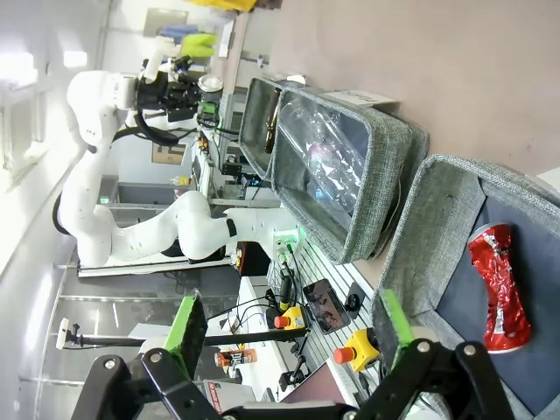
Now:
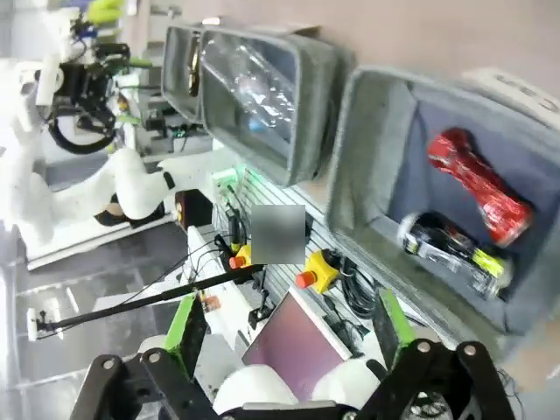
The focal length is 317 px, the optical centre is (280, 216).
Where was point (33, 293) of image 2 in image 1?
[77, 300]
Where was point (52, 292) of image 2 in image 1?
[97, 304]
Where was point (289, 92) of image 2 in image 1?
[358, 167]
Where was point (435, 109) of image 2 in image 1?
[501, 208]
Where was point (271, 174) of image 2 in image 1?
[328, 248]
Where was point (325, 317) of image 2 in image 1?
[355, 394]
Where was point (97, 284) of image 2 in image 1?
[143, 308]
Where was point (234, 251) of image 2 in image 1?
[282, 310]
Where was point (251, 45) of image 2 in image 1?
[328, 112]
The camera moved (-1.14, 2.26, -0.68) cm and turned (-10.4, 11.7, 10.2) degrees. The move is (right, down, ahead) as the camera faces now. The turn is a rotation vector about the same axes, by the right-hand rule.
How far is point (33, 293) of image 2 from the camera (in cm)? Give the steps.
Match in image 1: (77, 300)
Lens distortion: too large to triangulate
Depth: about 271.0 cm
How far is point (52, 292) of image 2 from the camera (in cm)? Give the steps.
Match in image 1: (97, 304)
Lens distortion: too large to triangulate
Depth: about 282.5 cm
